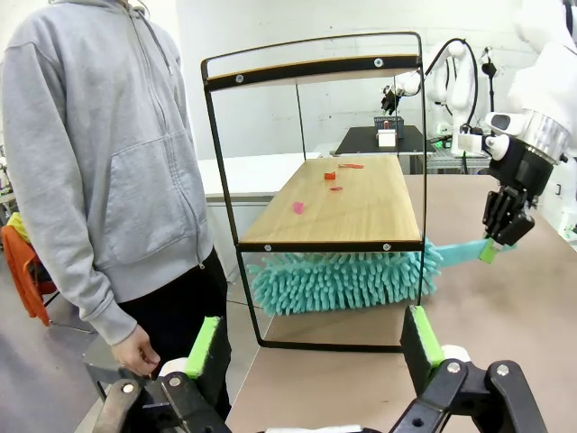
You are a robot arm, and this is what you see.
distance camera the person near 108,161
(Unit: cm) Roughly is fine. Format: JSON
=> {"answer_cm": 47}
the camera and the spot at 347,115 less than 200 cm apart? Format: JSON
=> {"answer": false}
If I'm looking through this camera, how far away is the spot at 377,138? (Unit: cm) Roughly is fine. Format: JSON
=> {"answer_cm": 211}
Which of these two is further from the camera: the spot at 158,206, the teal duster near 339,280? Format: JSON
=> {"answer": "spot at 158,206"}
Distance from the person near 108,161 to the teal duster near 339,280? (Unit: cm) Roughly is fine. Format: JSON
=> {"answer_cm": 41}
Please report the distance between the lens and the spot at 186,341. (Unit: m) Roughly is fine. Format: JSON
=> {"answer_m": 0.64}
